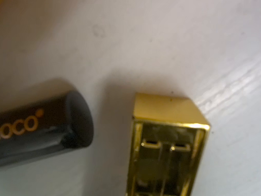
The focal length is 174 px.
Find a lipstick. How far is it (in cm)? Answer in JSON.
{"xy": [164, 165], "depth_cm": 6.1}
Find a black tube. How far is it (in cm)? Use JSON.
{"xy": [2, 144], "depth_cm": 5.7}
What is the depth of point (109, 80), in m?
0.066
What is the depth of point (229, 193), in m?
0.087
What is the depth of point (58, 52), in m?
0.062
